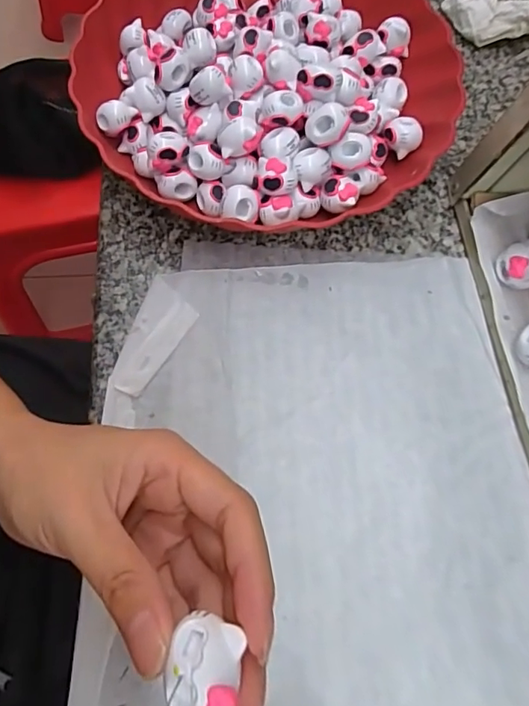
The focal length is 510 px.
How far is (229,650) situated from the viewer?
0.164 m

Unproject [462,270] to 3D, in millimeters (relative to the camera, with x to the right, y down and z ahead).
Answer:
(115, -57, 332)

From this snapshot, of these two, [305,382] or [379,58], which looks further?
[379,58]

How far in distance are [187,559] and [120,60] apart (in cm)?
31.3

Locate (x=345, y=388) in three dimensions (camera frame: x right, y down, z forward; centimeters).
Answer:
(4.0, 1.3, 30.0)

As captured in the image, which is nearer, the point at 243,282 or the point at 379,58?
the point at 243,282

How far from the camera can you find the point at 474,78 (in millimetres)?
381

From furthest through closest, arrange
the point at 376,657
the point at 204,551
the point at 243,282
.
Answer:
the point at 243,282 → the point at 376,657 → the point at 204,551

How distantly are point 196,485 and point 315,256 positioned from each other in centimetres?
17.9

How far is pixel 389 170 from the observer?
33.2 centimetres

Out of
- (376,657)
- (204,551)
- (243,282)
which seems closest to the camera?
(204,551)

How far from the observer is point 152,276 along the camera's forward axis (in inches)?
12.01

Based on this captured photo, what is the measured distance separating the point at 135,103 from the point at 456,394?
256 millimetres

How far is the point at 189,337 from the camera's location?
0.296m

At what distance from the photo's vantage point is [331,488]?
11.28 inches

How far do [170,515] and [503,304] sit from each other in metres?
0.219

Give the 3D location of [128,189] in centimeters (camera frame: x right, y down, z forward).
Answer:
(-9.3, -11.2, 31.8)

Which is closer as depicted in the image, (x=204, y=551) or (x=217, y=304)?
(x=204, y=551)

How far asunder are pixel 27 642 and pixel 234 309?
0.753 feet

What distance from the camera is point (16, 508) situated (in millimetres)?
186

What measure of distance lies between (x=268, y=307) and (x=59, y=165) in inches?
17.04

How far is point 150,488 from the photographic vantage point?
0.197 m

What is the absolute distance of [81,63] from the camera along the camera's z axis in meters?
0.295
